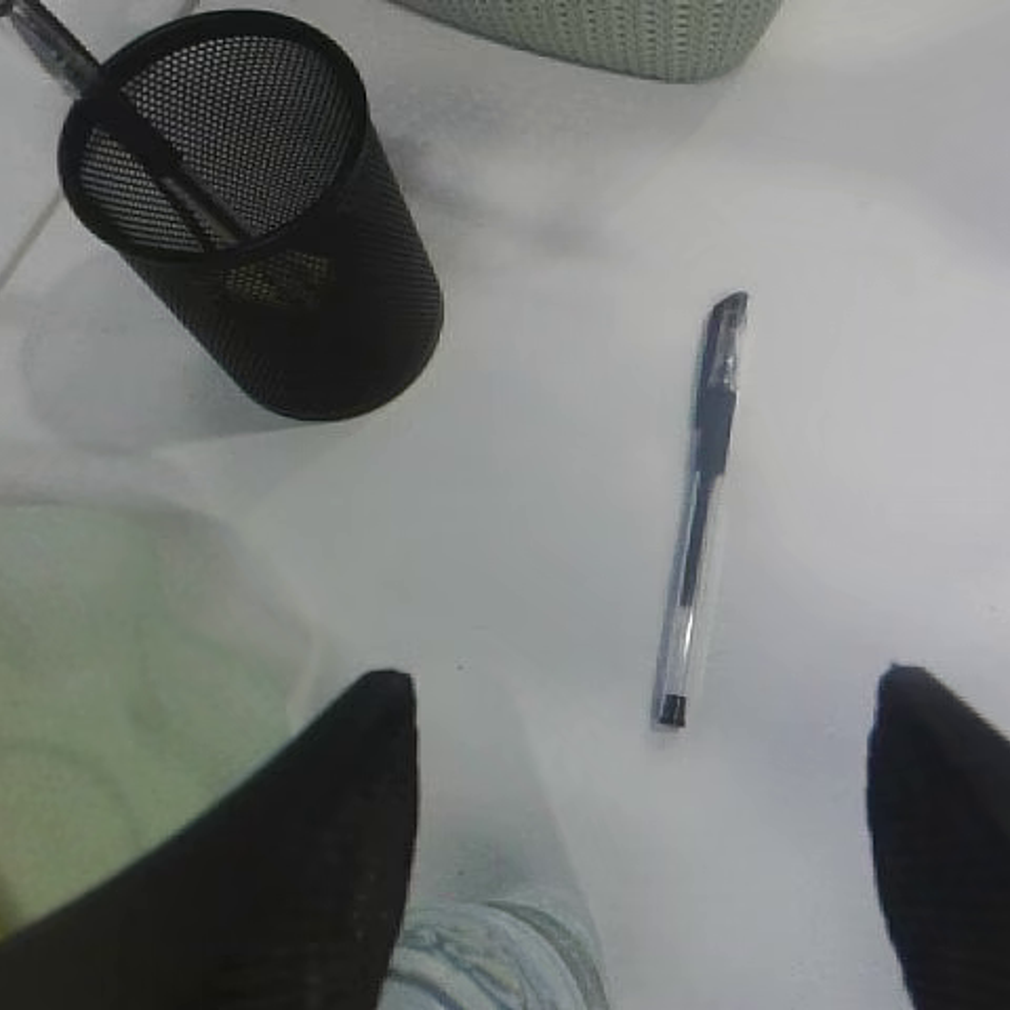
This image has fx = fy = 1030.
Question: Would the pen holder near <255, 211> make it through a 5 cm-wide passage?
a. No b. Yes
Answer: a. No

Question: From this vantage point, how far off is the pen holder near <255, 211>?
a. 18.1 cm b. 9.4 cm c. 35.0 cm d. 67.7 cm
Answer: c. 35.0 cm

